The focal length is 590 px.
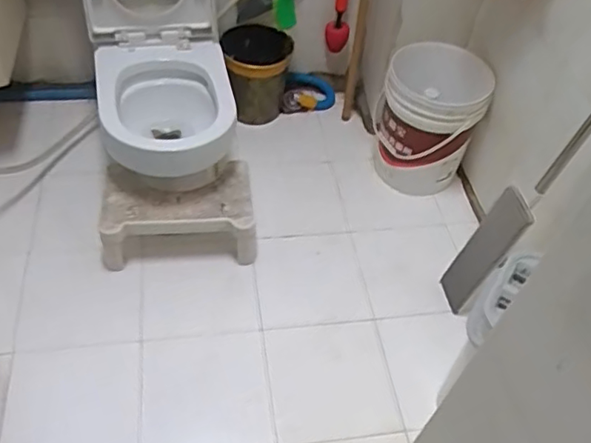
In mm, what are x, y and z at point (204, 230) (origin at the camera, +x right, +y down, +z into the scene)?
(-249, 23, 1595)

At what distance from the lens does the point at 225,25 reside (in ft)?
6.840

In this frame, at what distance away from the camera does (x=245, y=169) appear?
1720 mm

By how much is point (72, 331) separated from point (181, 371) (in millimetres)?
300

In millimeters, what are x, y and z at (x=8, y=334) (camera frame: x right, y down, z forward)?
(-733, 288, 1496)

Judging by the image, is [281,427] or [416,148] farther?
[416,148]

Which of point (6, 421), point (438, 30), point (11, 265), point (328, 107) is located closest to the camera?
point (6, 421)

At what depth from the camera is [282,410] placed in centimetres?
144.8

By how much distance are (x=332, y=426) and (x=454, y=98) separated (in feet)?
3.446

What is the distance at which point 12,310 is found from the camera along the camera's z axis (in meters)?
1.554

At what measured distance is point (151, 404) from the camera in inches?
57.67

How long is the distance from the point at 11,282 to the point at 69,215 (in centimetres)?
25.7

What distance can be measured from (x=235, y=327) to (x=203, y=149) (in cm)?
46.5

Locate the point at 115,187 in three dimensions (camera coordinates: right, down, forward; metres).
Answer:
(-0.485, -0.091, 1.582)

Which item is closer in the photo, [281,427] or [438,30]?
[281,427]

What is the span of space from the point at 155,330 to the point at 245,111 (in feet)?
2.901

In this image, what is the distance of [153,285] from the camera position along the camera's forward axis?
5.306ft

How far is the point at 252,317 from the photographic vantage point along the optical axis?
5.085 feet

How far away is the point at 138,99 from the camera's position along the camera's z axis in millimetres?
1686

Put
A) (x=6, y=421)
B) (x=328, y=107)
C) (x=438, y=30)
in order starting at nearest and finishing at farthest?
(x=6, y=421) → (x=438, y=30) → (x=328, y=107)

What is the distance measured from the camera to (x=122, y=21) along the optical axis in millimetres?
1647

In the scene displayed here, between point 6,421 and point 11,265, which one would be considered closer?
point 6,421

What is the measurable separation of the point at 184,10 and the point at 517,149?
3.397 feet
